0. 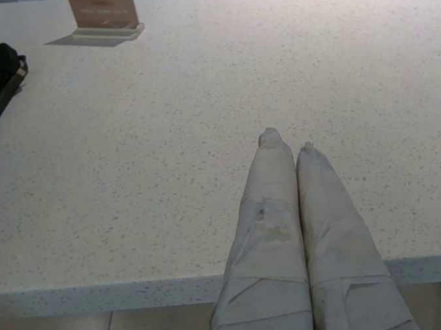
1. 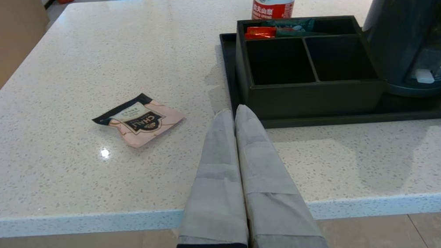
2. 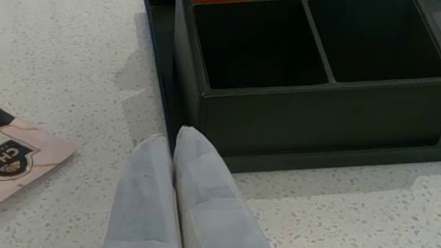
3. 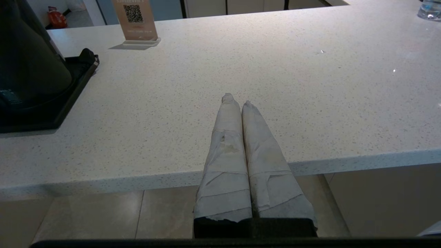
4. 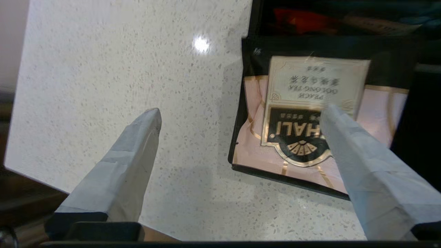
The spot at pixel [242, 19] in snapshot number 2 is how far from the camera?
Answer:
Approximately 40.3 cm.
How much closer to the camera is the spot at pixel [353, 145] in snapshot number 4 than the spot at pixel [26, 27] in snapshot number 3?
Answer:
26.7 cm.
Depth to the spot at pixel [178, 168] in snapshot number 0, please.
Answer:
Approximately 40.0 cm.
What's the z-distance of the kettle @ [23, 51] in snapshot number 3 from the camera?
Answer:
Approximately 36.1 cm.
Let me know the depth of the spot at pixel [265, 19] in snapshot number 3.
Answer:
Approximately 67.8 cm.
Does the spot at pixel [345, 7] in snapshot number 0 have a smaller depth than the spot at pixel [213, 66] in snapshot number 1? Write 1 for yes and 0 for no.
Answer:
0
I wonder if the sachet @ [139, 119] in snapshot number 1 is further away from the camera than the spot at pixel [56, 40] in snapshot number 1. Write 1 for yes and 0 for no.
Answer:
0
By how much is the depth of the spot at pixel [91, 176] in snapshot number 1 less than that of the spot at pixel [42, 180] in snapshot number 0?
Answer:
8.8 cm.
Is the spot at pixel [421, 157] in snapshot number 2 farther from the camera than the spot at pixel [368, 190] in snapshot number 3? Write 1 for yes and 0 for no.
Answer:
0
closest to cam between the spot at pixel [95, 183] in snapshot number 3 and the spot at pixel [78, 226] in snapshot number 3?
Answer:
The spot at pixel [95, 183] in snapshot number 3.
